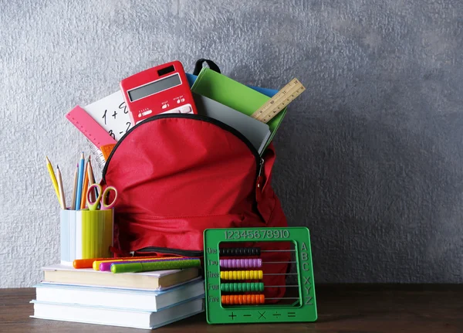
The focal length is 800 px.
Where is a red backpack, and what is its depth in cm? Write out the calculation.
Location: (192, 189)
Edge pixels: (107, 160), (286, 223)
Size in the image = sqrt((286 - 107)^2 + (223 - 160)^2) = 190 px
True size ≈ 32.3 cm
Depth = focal length * true size / size in the image = 800 * 32.3 / 190 = 136.0 cm
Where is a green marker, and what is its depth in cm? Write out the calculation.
Location: (154, 266)
Edge pixels: (111, 269), (200, 263)
Size in the image = sqrt((200 - 111)^2 + (269 - 263)^2) = 89 px
True size ≈ 13.8 cm
Depth = focal length * true size / size in the image = 800 * 13.8 / 89 = 124.0 cm
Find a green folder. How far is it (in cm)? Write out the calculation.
Location: (234, 96)
Edge pixels: (197, 76), (281, 121)
Size in the image = sqrt((281 - 197)^2 + (121 - 76)^2) = 95 px
True size ≈ 17.6 cm
Depth = focal length * true size / size in the image = 800 * 17.6 / 95 = 148.2 cm
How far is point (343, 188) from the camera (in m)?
1.610
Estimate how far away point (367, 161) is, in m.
1.612
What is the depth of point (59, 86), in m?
1.617
